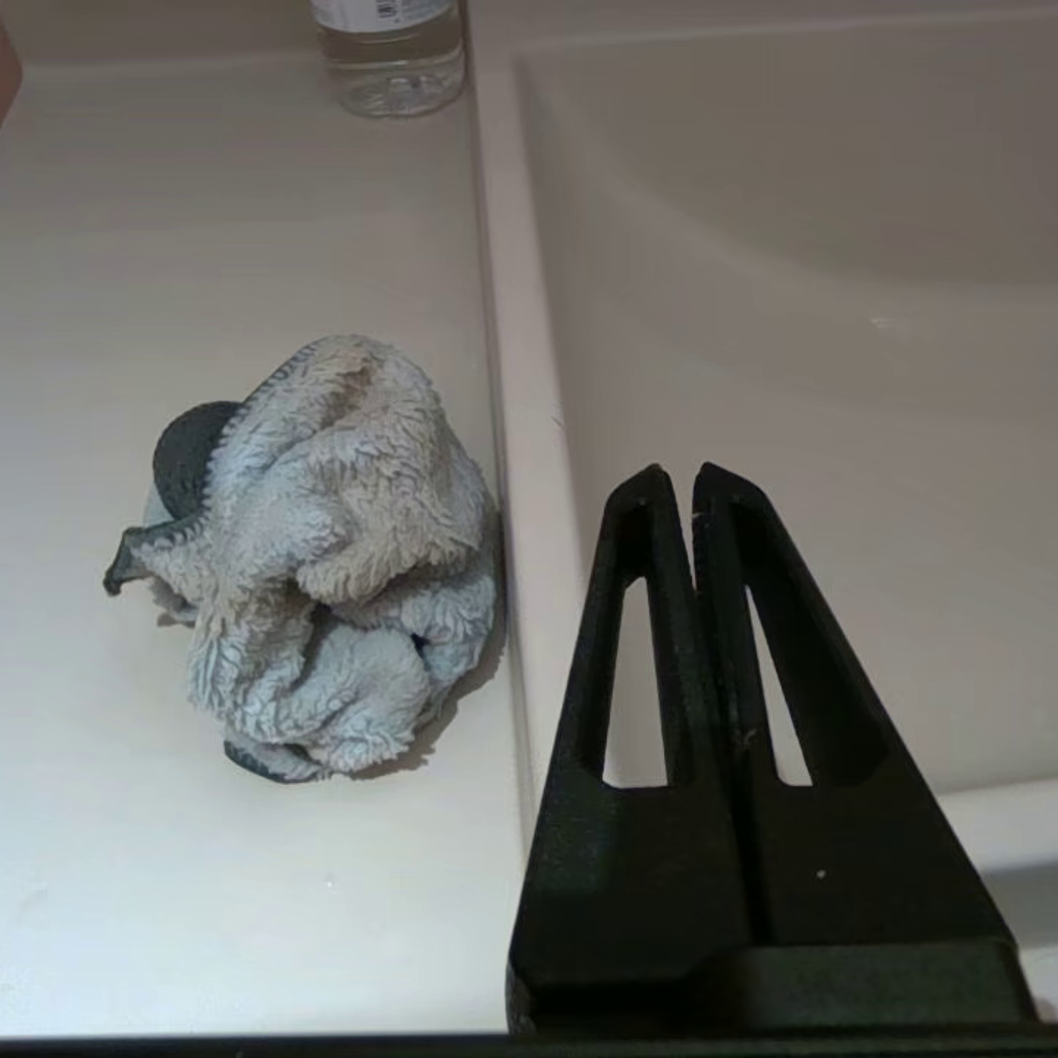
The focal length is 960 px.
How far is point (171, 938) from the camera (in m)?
0.223
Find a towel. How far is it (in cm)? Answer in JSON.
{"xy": [328, 550], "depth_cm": 20.9}
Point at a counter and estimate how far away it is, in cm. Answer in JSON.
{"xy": [24, 368], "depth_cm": 36.4}
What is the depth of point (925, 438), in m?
0.361
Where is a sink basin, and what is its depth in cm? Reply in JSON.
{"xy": [980, 589], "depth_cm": 31.0}
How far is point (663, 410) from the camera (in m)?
0.353
